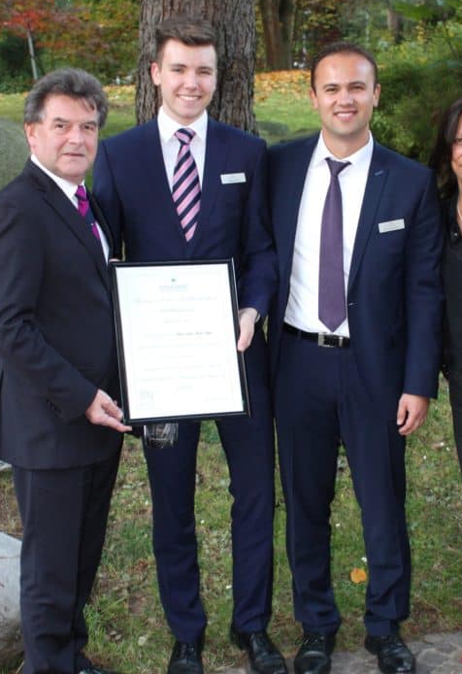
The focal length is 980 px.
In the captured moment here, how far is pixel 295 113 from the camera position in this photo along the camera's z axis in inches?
682

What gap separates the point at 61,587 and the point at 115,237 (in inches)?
52.7

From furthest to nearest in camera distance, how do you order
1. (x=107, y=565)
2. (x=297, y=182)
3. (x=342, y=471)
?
1. (x=342, y=471)
2. (x=107, y=565)
3. (x=297, y=182)

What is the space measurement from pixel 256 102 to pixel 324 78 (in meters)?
15.4

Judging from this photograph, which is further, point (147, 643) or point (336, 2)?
point (336, 2)

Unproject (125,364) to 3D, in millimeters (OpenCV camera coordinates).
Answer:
(-383, 100, 3593)

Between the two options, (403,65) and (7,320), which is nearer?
(7,320)

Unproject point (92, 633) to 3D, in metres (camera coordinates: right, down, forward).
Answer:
(-0.63, 1.36, 4.59)

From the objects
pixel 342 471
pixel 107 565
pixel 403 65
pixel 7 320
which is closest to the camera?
pixel 7 320

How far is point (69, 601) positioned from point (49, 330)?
3.46 ft

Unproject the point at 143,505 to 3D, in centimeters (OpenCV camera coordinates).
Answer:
(-50, 96, 567)

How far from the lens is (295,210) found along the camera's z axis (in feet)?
13.0

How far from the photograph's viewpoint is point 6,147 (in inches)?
345

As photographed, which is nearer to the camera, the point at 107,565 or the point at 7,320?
the point at 7,320

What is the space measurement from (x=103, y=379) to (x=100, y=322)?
208mm

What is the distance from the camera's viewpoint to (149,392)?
3631 millimetres

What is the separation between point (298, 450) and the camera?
13.5 feet

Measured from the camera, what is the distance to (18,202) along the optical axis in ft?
11.0

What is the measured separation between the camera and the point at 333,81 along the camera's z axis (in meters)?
3.77

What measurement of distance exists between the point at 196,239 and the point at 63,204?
0.60 metres

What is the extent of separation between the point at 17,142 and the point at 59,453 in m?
5.89

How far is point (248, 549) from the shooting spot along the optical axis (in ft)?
13.7

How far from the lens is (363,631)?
15.0ft
